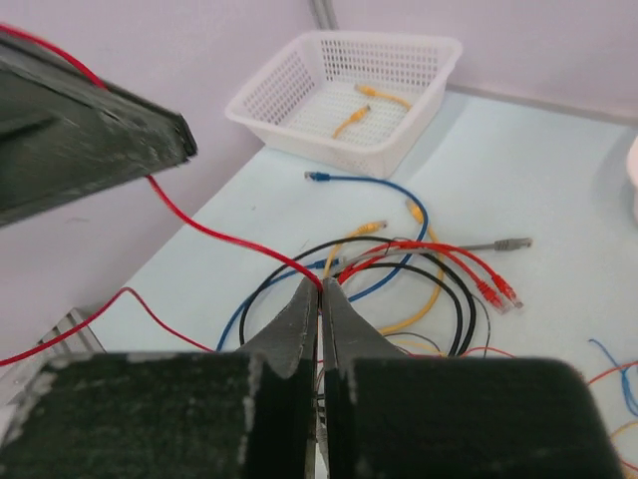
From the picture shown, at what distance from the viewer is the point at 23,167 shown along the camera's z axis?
0.108 metres

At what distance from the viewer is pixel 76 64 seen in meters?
0.109

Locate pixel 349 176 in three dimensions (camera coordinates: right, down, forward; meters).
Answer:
(0.043, -0.109, 0.645)

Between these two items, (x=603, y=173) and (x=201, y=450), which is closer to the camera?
(x=201, y=450)

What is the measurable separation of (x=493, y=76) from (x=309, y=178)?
0.354 meters

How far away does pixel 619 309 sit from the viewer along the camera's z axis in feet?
1.335

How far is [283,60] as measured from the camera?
0.747 metres

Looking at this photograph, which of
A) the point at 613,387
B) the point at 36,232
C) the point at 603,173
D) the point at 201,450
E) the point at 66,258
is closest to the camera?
the point at 201,450

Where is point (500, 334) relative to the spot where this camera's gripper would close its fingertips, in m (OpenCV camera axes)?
(0.199, 0.086, 0.281)

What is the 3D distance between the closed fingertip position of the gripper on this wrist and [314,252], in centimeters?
42.8

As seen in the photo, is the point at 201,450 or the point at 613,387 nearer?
the point at 201,450

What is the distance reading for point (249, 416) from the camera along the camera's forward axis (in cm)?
3.4

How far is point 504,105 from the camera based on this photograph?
629 millimetres

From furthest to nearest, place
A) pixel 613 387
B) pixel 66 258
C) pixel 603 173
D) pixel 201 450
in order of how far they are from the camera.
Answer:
pixel 66 258
pixel 603 173
pixel 613 387
pixel 201 450

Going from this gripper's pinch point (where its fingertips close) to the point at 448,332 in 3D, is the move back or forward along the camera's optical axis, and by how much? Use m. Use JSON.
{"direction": "forward", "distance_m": 0.302}

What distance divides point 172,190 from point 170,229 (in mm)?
79

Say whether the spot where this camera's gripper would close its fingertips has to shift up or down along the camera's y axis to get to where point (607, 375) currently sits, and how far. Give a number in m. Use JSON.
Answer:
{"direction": "down", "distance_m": 0.114}

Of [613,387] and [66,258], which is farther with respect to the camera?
[66,258]

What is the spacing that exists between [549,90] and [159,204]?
688 mm

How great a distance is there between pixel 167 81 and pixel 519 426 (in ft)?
2.377

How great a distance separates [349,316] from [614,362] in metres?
0.408

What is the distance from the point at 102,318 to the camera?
0.644 meters

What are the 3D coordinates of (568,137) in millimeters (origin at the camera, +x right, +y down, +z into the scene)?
(352, -150, 554)

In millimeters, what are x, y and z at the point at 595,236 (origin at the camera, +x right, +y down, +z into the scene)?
(324, -7, 460)

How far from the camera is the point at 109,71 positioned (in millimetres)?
575

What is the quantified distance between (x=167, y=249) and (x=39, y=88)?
620 millimetres

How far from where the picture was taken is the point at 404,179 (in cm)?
60.5
